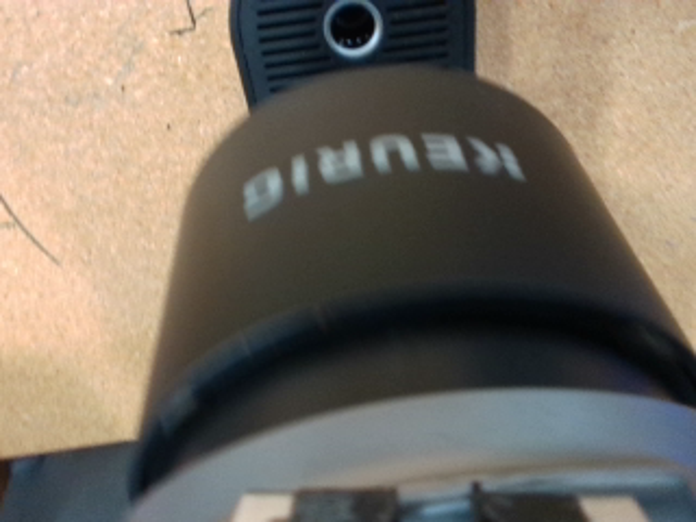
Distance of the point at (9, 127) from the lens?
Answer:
Around 37.7 cm.
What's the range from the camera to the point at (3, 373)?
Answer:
Around 50.4 cm.
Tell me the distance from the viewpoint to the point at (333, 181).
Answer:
Around 12.6 cm.
